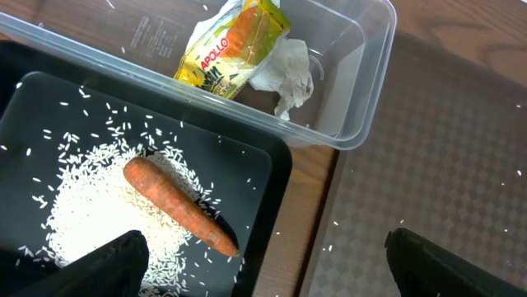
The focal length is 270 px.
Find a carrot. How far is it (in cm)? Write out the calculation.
Pixel: (145, 176)
Edges: (128, 161), (232, 256)
Apparent size = √((232 - 128)² + (256 - 161)²) = 141 px
Physical size ≈ 12.6 cm
Distance = focal length · physical size / apparent size = 270 · 12.6 / 141 = 24.1 cm
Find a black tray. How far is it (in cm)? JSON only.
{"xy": [52, 77], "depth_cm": 24.7}
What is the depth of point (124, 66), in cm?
17.3
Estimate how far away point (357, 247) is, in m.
0.285
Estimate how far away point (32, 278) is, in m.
0.227
